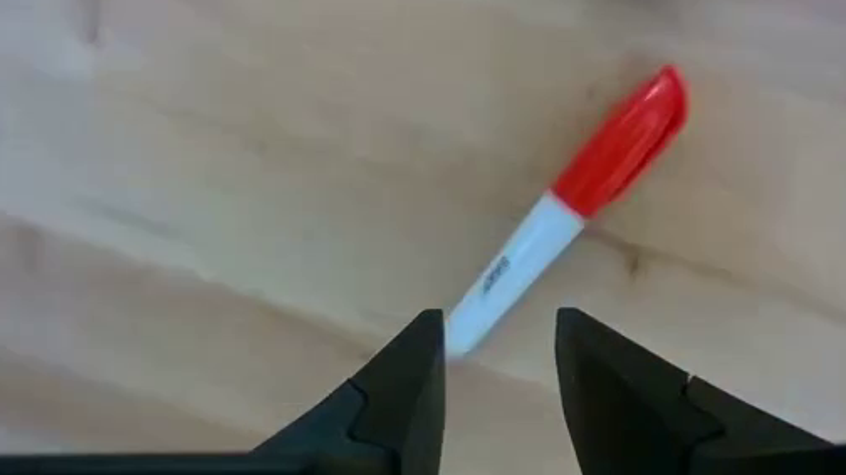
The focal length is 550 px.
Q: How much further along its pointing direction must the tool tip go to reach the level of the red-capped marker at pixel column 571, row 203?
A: Around 26 millimeters forward.
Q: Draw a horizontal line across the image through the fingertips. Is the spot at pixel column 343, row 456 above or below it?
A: In the image, the spot at pixel column 343, row 456 is below the fingertips.
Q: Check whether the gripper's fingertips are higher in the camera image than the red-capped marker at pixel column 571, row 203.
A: No.
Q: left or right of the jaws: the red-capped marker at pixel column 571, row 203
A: The red-capped marker at pixel column 571, row 203? right.
